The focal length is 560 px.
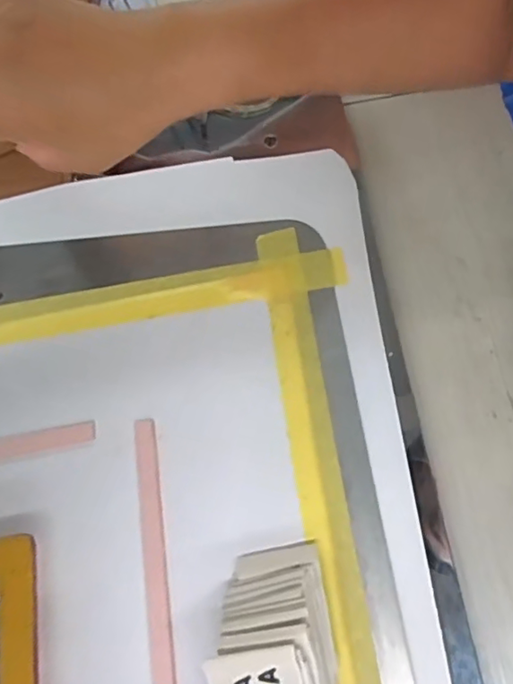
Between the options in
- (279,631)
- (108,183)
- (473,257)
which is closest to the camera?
(279,631)

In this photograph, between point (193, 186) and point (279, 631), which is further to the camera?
point (193, 186)

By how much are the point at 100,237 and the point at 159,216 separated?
0.119 ft

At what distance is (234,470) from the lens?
0.313m

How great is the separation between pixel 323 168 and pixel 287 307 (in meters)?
0.093

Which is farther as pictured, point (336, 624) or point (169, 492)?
point (169, 492)

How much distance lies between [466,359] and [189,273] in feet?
0.563

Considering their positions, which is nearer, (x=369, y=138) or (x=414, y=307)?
(x=414, y=307)

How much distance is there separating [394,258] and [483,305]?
0.063 meters

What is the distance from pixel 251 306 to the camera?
333 millimetres

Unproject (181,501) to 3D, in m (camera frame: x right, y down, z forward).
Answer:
(-0.034, 0.081, 0.314)

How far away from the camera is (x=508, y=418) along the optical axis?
0.304 m

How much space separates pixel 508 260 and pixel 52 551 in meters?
0.300

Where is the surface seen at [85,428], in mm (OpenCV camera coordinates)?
(-86, 44, 334)

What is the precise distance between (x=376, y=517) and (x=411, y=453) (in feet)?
0.123

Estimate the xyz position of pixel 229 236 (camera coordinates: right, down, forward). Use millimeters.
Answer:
(-12, -66, 348)

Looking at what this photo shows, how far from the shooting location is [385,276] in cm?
33.1

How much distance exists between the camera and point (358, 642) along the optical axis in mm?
277

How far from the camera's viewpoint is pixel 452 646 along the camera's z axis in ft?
0.892

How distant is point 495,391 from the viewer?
31.0cm

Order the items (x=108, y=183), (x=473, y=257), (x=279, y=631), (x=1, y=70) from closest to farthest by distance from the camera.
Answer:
1. (x=279, y=631)
2. (x=1, y=70)
3. (x=473, y=257)
4. (x=108, y=183)

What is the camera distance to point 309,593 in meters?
0.271

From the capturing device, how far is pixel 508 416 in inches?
11.99
